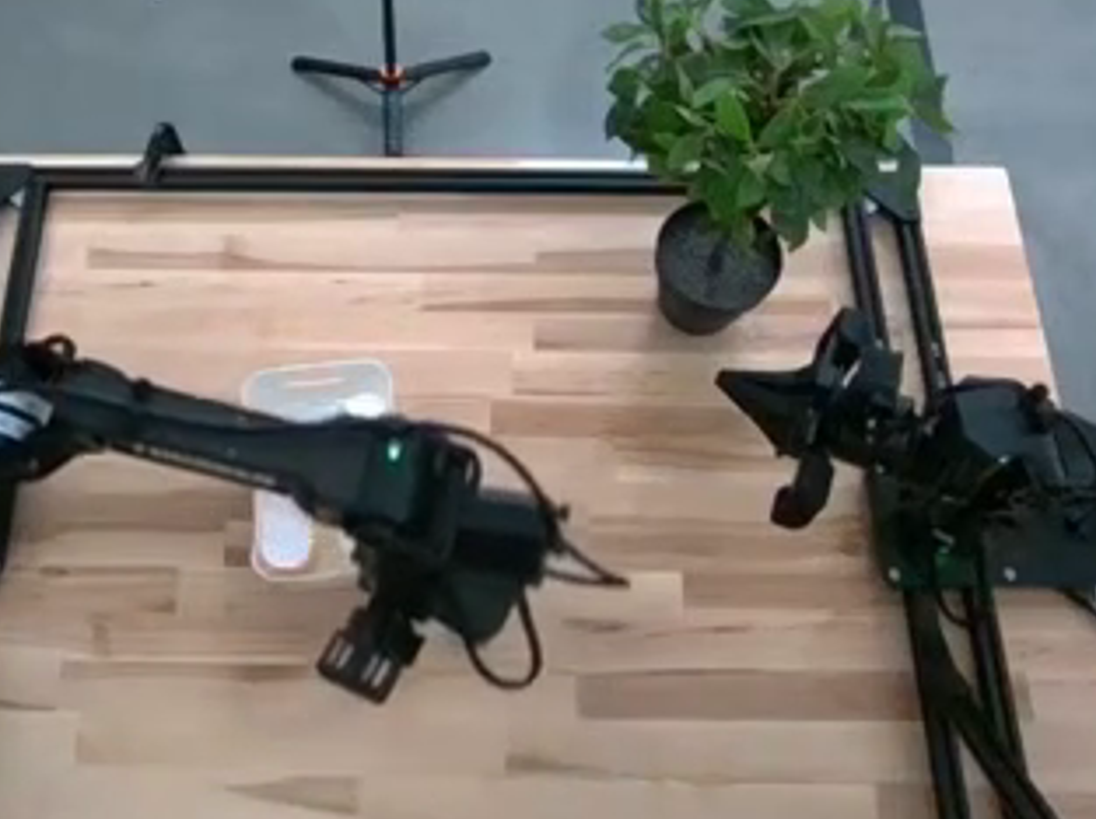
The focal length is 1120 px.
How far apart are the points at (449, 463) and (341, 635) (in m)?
0.168
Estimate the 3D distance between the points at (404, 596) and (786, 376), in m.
0.356
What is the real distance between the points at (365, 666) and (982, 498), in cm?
52.3
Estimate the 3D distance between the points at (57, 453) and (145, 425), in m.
0.064
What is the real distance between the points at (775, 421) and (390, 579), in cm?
34.6
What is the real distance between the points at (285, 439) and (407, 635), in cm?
21.2
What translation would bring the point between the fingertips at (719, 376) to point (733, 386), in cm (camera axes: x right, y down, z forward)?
0.8, 0.8, -1.1
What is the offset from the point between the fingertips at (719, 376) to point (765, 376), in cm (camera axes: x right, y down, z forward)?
3.4, 0.0, -0.9
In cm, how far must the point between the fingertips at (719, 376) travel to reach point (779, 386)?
4.7
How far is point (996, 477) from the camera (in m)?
0.872
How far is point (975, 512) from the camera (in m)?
0.906
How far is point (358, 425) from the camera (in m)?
0.684
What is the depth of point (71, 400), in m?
0.662
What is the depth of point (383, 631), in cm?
80.4
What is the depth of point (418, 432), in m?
0.702
